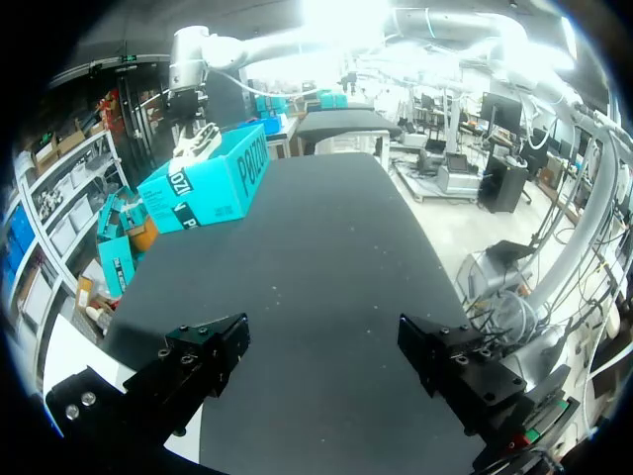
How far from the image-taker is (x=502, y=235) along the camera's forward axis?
1.367 metres

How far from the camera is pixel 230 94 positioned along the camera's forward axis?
128.2 cm

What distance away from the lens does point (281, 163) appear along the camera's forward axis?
715 millimetres

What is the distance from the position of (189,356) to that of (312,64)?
5.472m

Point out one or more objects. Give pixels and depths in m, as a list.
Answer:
- shoe (195, 143): 0.433 m
- shoebox (203, 184): 0.390 m

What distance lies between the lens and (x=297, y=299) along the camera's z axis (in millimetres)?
297

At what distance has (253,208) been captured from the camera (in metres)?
0.497

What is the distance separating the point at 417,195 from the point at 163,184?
1.878 metres

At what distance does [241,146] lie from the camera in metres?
0.446

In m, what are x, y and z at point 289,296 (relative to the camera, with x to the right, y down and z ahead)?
(-0.050, 0.077, 0.301)

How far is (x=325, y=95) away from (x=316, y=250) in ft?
9.220

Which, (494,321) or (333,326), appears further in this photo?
(494,321)

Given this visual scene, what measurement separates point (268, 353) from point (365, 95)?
15.155 ft

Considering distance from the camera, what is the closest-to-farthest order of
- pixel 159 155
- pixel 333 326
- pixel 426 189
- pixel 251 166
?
pixel 333 326, pixel 251 166, pixel 426 189, pixel 159 155

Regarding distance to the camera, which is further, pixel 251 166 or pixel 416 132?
pixel 416 132

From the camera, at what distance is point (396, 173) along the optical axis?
2244 mm

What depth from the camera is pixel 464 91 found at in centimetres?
114.0

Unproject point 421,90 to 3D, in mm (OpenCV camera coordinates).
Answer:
(1819, -2823, 2751)
